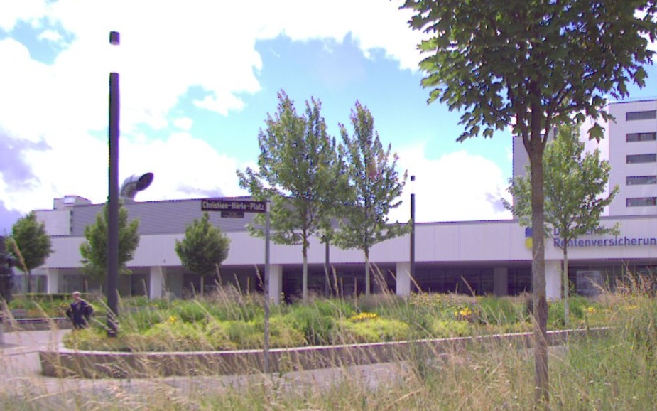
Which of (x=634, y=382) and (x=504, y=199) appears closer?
(x=634, y=382)

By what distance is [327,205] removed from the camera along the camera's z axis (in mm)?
20703

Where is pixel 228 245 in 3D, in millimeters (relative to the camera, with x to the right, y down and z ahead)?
(-6990, 2802, 51027)

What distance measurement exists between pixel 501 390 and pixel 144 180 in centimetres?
6630

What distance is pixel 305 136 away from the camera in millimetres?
20631

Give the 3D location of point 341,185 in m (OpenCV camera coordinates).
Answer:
(0.38, -0.54, 19.90)

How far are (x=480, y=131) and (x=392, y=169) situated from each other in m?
17.1

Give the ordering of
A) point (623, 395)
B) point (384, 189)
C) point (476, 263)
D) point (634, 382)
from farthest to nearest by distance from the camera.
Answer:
point (476, 263) > point (384, 189) > point (634, 382) > point (623, 395)

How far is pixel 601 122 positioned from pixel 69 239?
55995mm

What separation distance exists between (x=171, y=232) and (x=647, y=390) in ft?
160

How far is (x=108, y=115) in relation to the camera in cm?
1429

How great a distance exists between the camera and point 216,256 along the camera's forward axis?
42970 mm

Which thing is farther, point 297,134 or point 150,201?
point 150,201

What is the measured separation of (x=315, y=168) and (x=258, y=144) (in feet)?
9.68

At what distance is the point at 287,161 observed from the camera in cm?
2058

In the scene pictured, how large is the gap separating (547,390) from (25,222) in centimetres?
3710

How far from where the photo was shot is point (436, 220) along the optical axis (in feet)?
147

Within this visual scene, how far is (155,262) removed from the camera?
53.5 metres

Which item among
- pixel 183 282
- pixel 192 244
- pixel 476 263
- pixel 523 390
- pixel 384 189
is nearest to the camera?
pixel 523 390

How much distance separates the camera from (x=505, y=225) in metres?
42.9

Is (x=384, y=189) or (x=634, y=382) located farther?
(x=384, y=189)

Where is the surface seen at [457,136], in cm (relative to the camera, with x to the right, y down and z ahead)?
(115, -59, 623)

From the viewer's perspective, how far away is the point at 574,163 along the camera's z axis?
2179 centimetres
